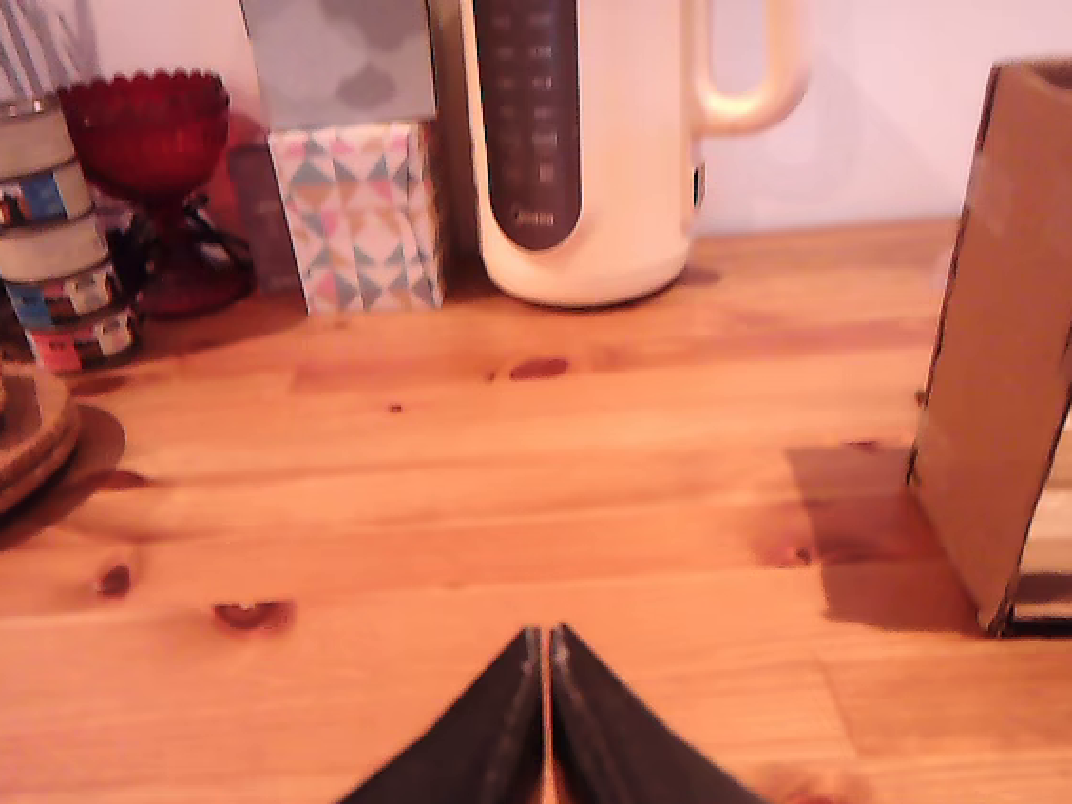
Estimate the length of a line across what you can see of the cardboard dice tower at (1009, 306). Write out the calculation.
Actual span ≈ 18.7 cm
Opposite edges: (1009, 61), (1009, 633)
Span in pixels = 633 - 61 = 572 px
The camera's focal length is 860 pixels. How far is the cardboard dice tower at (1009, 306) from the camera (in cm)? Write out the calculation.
Distance = focal length * actual span / span in pixels = 860 * 18.7 / 572 = 28.1 cm
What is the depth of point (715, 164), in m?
0.674
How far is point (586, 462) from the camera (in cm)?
41.5
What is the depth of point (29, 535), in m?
0.404
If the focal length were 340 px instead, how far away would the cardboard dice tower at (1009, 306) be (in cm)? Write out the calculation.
Distance = focal length * actual span / span in pixels = 340 * 18.7 / 572 = 11.1 cm
